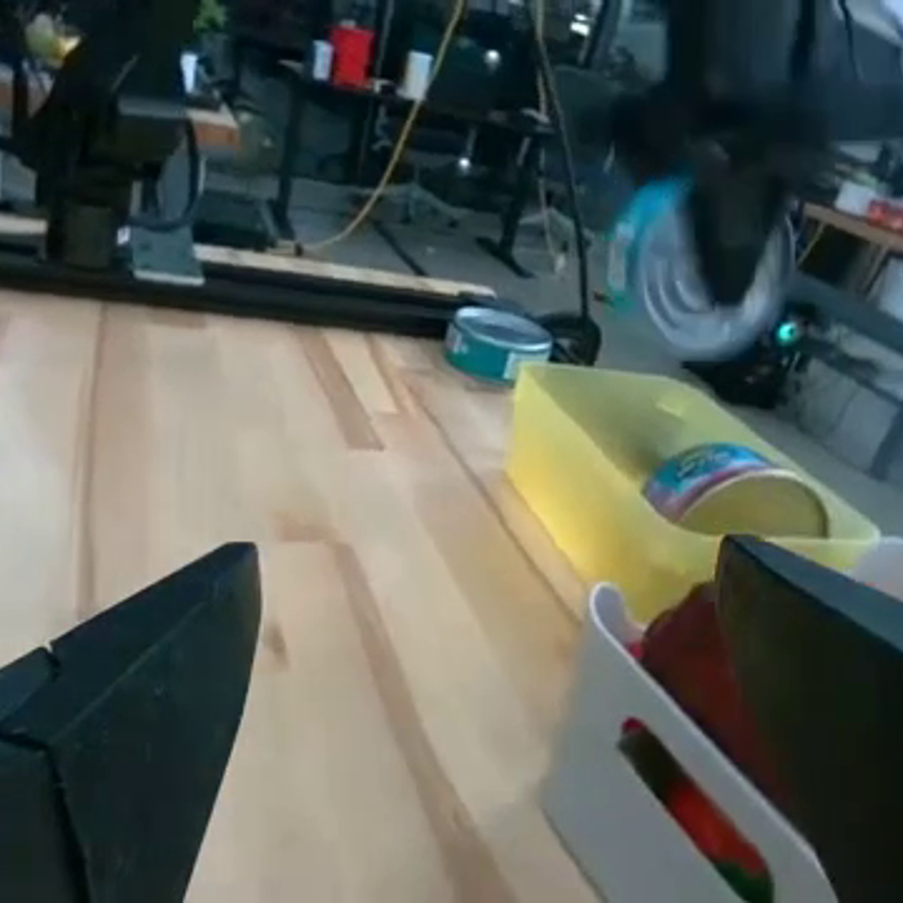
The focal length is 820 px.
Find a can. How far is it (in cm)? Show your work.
Pixel: (497, 339)
Edge pixels: (448, 336), (549, 358)
Size in pixels = √((549 - 448)² + (358 - 336)²) = 103 px
Actual size ≈ 8.2 cm
Distance = focal length · actual size / size in pixels = 820 · 8.2 / 103 = 65.3 cm
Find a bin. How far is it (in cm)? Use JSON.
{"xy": [575, 465], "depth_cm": 42.0}
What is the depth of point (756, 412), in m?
3.483
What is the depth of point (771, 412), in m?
3.523
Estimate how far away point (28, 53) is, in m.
1.401
